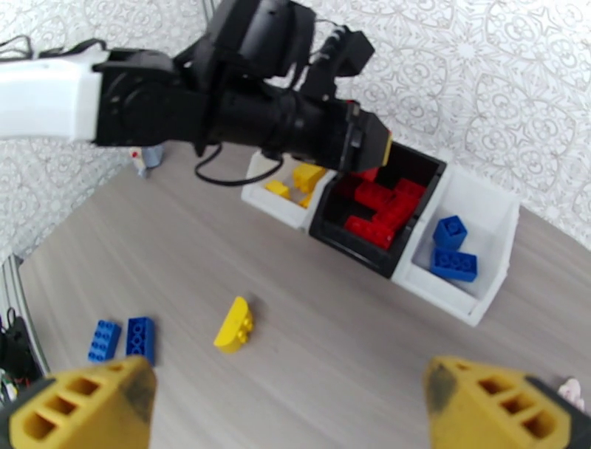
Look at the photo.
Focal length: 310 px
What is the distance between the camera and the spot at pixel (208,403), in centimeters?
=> 29 centimeters
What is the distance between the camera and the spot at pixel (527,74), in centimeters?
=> 30 centimeters
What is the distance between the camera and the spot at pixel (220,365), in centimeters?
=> 32 centimeters
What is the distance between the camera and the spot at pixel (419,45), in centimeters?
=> 40 centimeters
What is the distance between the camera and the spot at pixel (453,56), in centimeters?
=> 38 centimeters
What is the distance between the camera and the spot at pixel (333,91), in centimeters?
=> 27 centimeters
